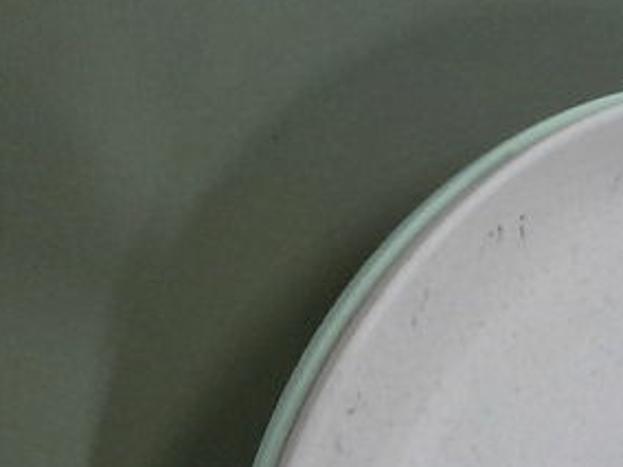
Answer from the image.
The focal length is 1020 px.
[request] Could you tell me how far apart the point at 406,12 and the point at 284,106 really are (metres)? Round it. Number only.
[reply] 0.04
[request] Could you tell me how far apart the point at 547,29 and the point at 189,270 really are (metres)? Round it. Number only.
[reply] 0.10
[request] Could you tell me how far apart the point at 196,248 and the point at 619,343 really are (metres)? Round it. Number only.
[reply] 0.10
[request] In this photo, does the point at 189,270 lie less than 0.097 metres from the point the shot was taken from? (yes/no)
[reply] no
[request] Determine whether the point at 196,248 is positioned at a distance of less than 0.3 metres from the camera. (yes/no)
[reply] yes
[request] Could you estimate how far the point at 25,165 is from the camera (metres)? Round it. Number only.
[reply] 0.20
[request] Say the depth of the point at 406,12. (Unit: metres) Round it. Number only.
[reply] 0.22
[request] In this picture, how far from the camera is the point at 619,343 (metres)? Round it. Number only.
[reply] 0.24
